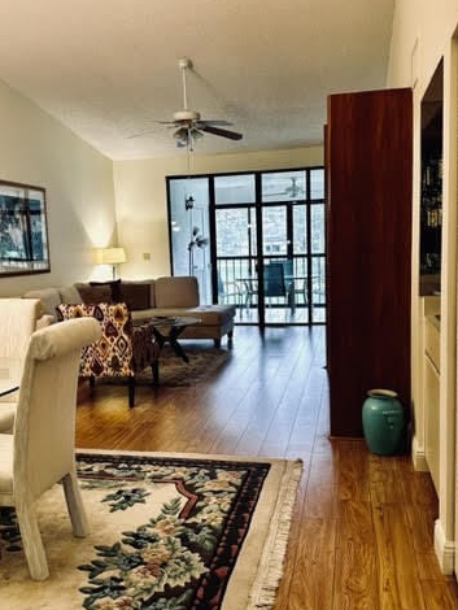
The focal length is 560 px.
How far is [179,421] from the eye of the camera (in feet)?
13.3

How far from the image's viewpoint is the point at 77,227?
7.69 metres

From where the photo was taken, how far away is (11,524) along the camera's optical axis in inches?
101

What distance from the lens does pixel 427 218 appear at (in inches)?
125

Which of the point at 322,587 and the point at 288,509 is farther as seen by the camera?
the point at 288,509

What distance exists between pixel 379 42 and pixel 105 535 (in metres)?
4.80

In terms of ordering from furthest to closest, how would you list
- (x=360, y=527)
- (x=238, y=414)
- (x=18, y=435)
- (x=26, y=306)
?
(x=238, y=414), (x=26, y=306), (x=360, y=527), (x=18, y=435)

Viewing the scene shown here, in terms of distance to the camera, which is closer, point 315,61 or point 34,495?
point 34,495

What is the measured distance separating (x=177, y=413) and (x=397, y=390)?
1683 mm

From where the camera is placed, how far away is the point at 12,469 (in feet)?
6.70

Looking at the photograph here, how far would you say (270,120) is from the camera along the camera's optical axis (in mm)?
7216

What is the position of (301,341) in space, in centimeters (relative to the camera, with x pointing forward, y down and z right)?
(726, 48, 95)

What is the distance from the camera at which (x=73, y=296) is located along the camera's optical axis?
6809 millimetres

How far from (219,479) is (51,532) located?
3.00 feet

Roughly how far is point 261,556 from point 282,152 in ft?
23.4

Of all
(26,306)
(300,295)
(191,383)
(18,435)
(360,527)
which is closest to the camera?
(18,435)

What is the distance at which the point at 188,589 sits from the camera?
6.60 feet

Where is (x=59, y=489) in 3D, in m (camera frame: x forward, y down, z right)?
(2.90, 0.98, -0.90)

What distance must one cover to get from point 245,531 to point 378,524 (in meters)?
0.59

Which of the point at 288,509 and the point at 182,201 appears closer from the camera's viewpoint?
the point at 288,509

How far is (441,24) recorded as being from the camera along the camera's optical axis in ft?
6.89

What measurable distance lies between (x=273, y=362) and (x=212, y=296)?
125 inches

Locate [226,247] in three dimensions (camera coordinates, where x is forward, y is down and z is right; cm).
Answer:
(887, -92, -4)
